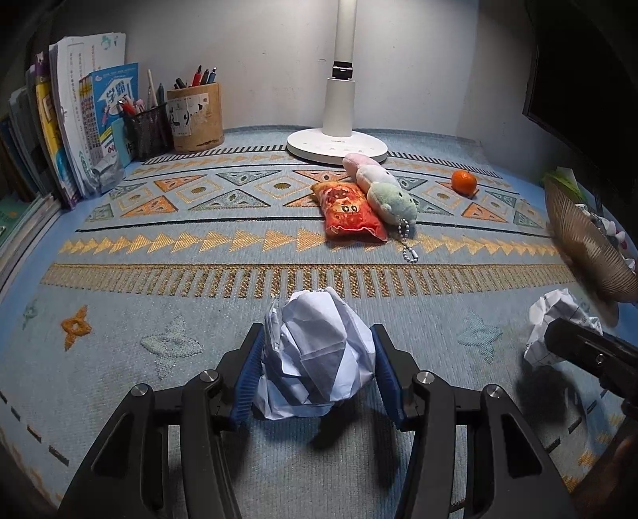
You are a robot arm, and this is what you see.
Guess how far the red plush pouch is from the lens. Around 7.6in.
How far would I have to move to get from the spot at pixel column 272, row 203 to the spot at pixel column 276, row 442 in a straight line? Around 8.1in.
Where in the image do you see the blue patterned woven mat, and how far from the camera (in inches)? column 159, row 255, 7.0in
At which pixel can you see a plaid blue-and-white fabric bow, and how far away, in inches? Not found.
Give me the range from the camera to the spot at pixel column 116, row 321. Around 5.1in.
